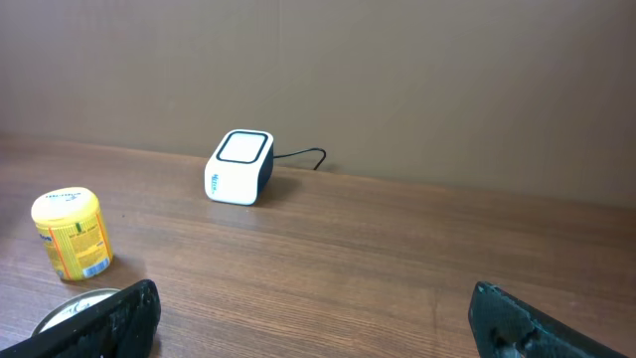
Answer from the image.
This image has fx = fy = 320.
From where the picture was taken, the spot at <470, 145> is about 23.2 inches away.
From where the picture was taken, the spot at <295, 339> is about 11.8 inches away.
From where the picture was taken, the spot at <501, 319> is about 3.1 inches away.
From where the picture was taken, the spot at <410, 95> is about 22.6 inches away.
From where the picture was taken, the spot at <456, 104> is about 22.2 inches away.
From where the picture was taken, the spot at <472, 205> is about 21.7 inches away.
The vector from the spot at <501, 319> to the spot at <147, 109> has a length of 30.0 inches.
